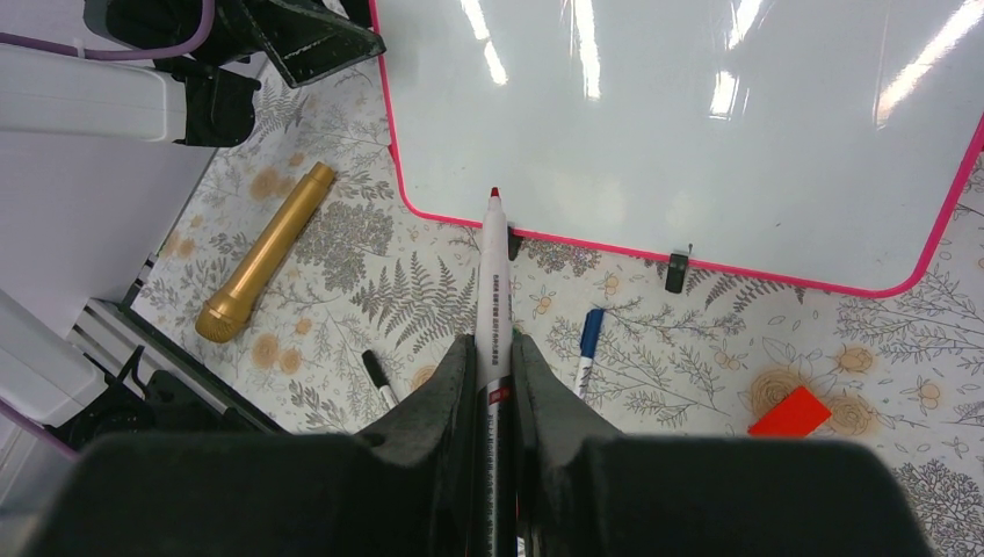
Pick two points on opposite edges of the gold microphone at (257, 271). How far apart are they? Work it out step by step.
Actual span ≈ 23.0 cm
Endpoints: (206, 338), (333, 174)
Apparent span = √((333 - 206)² + (338 - 174)²) = 207 px
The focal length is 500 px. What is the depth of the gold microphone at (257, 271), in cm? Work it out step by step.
Depth = focal length · actual span / apparent span = 500 · 23.0 / 207 = 55.6 cm
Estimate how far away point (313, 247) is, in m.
0.574
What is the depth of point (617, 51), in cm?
34.5
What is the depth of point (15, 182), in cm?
59.6
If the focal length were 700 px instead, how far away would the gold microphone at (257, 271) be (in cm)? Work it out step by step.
Depth = focal length · actual span / apparent span = 700 · 23.0 / 207 = 77.8 cm
